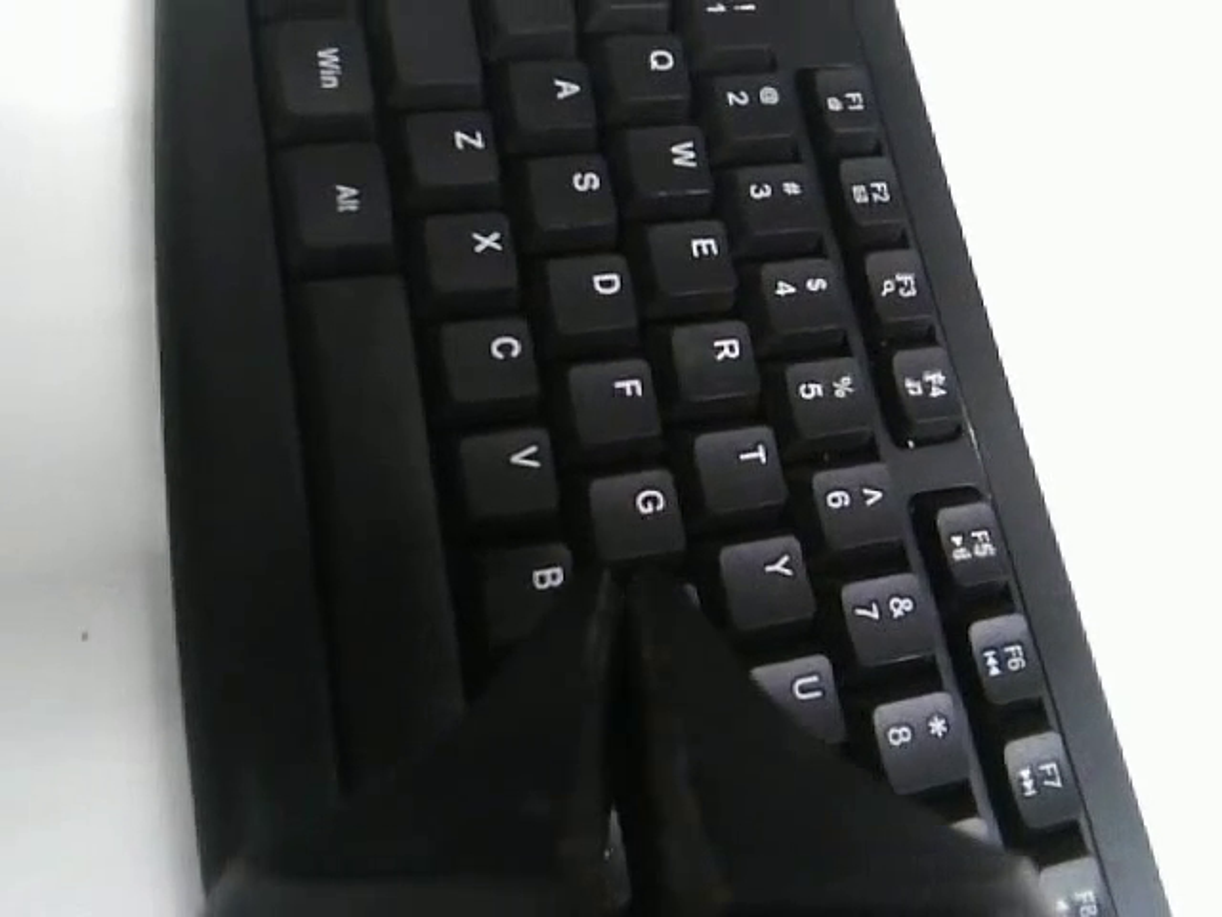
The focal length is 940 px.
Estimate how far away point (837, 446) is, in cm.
16.4
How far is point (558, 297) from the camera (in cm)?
15.8
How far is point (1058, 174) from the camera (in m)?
0.213
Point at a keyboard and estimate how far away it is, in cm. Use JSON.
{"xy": [548, 287], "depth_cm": 15.8}
